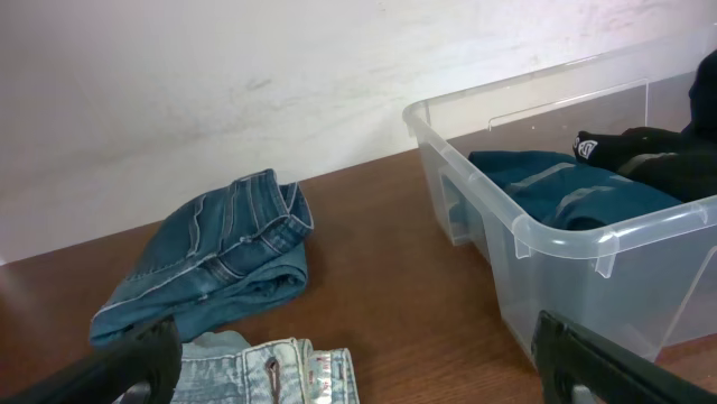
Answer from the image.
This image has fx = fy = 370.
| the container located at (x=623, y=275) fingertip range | 6.3 in |
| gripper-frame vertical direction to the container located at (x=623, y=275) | down |
